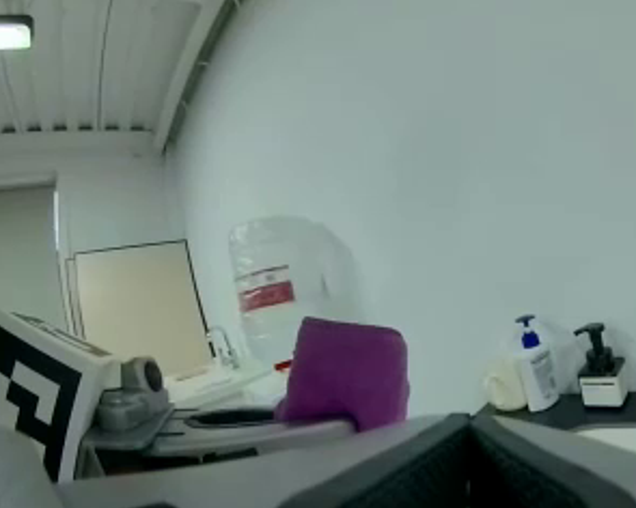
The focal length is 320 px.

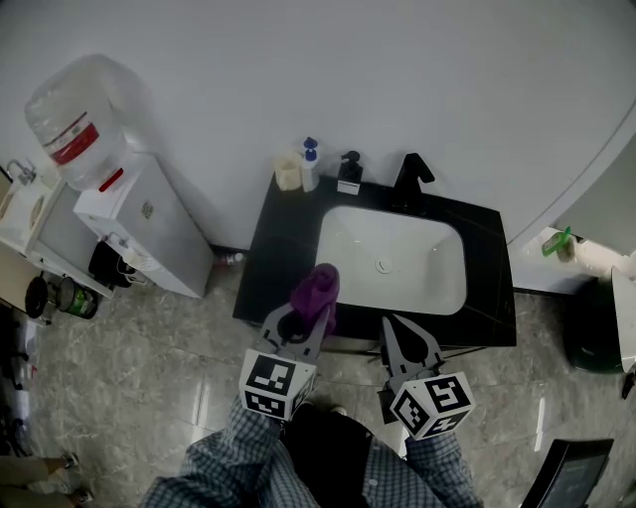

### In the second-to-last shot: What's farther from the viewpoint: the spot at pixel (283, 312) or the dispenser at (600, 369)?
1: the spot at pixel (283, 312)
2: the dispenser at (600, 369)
1

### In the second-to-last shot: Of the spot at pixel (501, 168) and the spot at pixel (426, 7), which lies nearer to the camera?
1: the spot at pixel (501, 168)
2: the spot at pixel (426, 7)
1

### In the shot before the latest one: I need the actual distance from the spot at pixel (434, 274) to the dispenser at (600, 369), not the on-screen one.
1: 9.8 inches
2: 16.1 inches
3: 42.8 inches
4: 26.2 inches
2

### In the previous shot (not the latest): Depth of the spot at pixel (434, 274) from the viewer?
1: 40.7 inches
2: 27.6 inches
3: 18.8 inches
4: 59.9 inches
2

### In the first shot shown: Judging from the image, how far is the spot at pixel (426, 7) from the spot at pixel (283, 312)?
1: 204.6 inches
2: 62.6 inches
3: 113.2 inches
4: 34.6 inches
4

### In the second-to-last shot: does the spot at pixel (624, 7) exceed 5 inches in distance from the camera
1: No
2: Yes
2

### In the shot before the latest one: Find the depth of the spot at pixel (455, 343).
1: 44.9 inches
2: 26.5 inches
2

